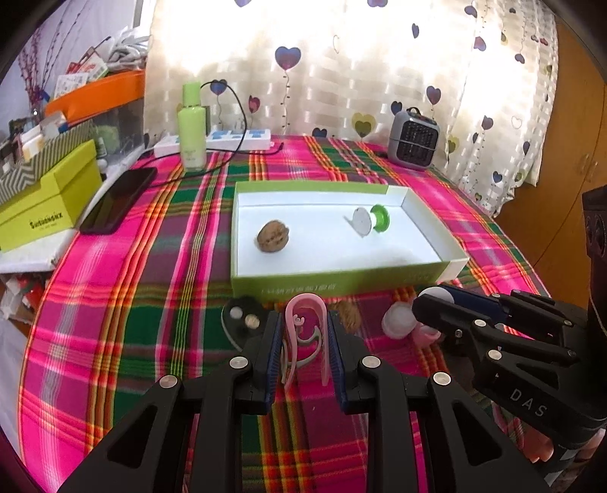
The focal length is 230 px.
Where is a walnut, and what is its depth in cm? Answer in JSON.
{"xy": [273, 235], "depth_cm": 21.3}
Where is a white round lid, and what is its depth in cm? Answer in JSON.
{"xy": [398, 321], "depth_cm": 16.9}
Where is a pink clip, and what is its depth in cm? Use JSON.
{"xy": [290, 325], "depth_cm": 11.2}
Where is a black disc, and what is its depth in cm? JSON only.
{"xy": [241, 321], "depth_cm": 15.4}
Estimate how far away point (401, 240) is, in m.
0.269
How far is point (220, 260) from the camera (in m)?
0.214
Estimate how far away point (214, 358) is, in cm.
14.9
